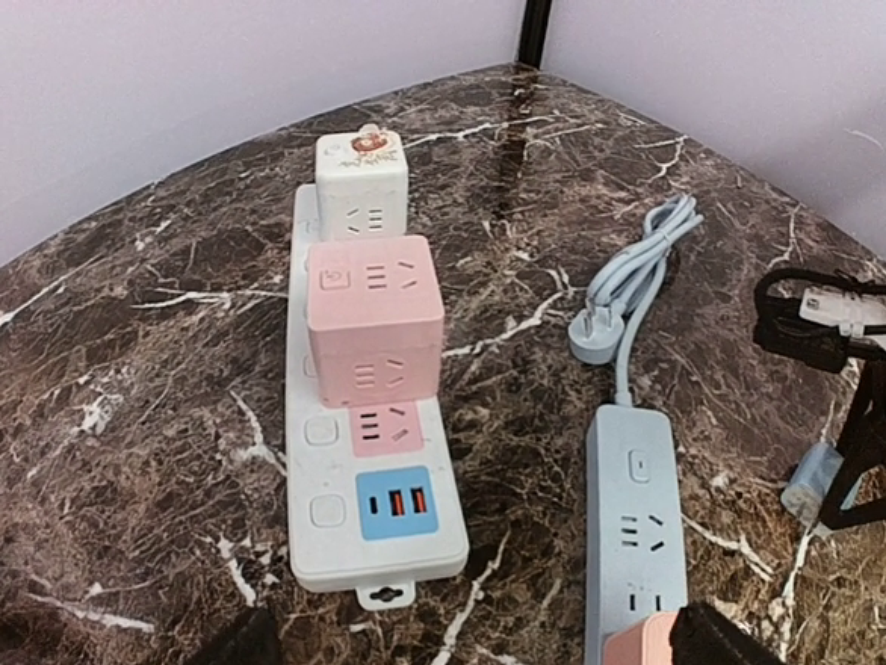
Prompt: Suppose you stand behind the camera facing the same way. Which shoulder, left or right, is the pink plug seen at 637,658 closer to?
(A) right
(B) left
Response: A

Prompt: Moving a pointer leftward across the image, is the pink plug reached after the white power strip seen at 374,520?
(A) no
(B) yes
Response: A

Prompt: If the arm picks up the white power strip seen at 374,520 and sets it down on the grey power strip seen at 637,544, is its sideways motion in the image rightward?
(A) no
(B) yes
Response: B

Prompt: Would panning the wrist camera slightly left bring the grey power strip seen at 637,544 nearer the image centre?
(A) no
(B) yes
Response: A

